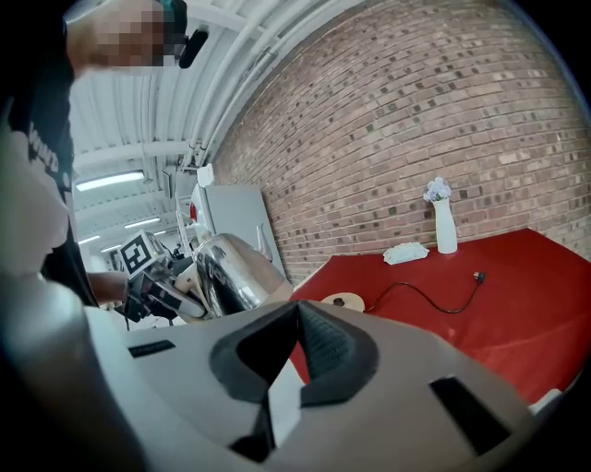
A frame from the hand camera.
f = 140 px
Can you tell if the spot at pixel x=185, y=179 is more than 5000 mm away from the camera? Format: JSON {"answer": false}
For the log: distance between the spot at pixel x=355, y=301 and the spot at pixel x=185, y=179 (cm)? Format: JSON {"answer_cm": 349.1}
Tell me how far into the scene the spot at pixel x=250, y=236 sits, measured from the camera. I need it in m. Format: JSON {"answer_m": 1.116}
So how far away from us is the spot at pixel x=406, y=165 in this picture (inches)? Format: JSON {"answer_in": 21.8}
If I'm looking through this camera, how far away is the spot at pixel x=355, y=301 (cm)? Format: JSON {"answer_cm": 40.4}
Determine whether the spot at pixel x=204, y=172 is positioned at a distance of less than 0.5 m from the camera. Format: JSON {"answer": false}
